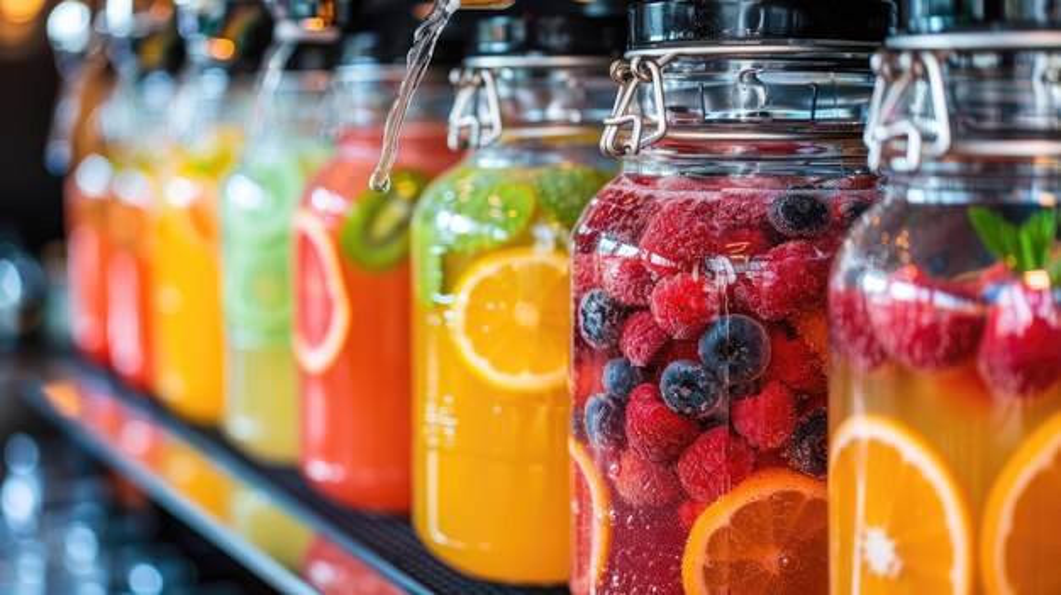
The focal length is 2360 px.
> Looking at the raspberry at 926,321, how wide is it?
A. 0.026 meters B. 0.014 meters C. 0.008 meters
A. 0.026 meters
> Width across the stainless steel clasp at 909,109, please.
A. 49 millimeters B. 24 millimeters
B. 24 millimeters
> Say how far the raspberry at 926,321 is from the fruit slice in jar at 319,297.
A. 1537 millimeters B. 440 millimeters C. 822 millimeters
B. 440 millimeters
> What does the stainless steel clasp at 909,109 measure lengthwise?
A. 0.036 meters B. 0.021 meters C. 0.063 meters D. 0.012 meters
A. 0.036 meters
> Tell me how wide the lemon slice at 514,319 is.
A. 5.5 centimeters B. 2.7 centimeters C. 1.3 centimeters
A. 5.5 centimeters
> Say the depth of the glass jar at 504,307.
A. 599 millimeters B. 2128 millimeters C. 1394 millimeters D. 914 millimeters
D. 914 millimeters
